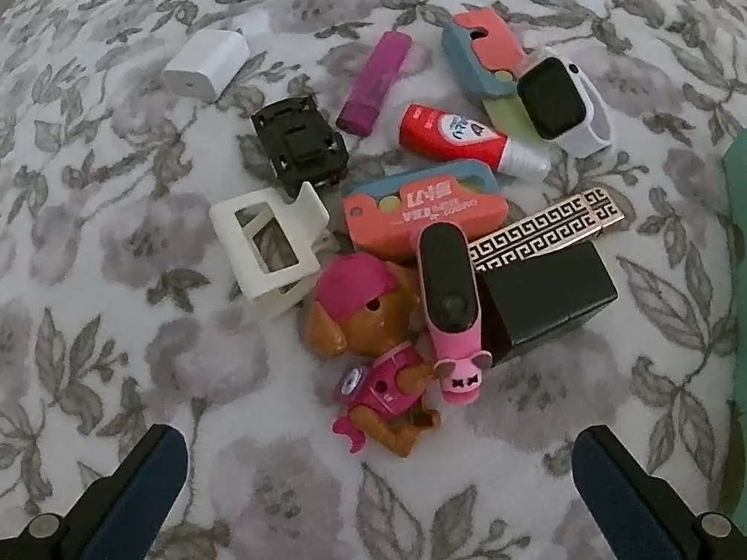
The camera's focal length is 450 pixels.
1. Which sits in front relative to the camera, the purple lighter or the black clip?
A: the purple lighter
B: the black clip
B
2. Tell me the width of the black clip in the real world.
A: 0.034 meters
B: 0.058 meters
A
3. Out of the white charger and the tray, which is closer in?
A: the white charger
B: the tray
B
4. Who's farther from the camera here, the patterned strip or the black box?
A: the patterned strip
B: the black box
A
